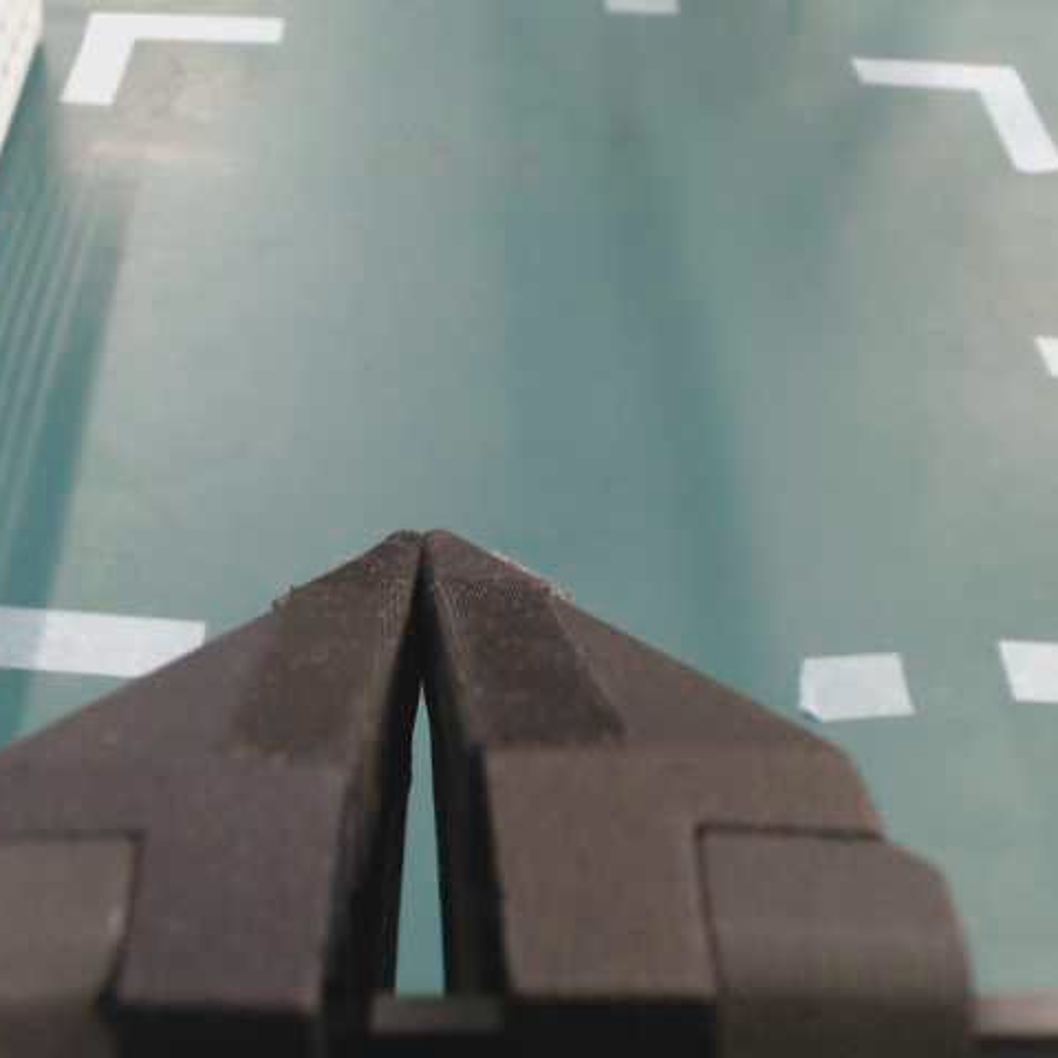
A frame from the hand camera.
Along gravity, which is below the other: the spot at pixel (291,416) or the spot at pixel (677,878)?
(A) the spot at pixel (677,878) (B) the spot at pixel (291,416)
B

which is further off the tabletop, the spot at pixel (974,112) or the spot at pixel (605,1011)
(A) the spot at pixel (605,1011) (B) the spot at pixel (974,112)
A

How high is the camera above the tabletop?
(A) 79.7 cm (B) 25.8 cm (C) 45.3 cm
B

